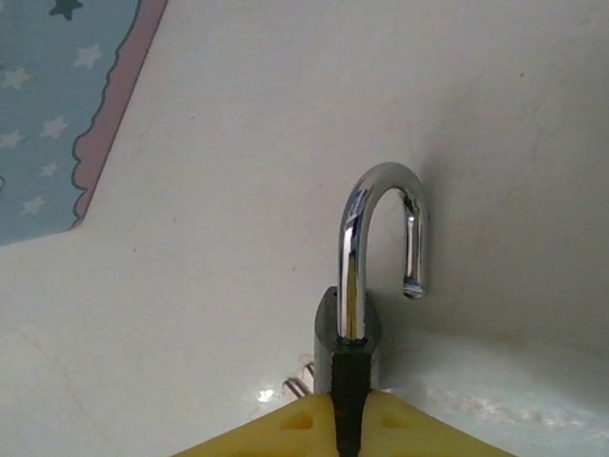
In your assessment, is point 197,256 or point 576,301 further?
point 197,256

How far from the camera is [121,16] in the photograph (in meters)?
0.123

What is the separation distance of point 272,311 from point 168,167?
0.048 m

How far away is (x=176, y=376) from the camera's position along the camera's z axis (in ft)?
0.519

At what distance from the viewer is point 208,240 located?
0.139 metres

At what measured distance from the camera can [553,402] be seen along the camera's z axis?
9.8 cm

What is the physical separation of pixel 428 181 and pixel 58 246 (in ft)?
0.426

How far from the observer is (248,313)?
137mm

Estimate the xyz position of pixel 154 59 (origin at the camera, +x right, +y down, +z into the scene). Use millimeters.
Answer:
(-38, -43, 135)

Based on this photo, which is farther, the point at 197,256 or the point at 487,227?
the point at 197,256

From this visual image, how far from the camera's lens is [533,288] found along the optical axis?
0.315ft

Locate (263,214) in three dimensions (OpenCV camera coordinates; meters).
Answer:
(-0.010, -0.003, 0.127)

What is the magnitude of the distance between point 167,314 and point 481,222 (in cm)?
9.7

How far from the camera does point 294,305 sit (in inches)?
5.04

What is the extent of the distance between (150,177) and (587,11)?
111mm

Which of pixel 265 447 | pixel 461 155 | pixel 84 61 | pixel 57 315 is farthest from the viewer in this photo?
pixel 57 315

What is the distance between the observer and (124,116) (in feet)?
0.478

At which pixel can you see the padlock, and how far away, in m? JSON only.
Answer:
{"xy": [344, 334], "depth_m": 0.091}
